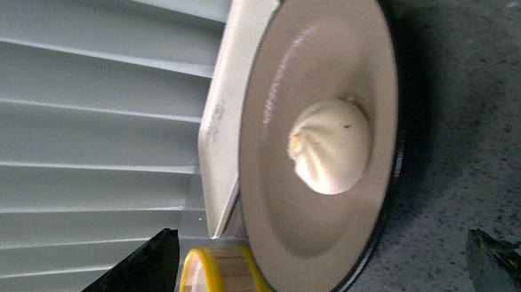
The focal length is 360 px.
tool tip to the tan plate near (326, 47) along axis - 18 cm
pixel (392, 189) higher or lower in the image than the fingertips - higher
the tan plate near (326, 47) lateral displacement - 2 cm right
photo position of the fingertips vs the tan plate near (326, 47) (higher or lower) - lower
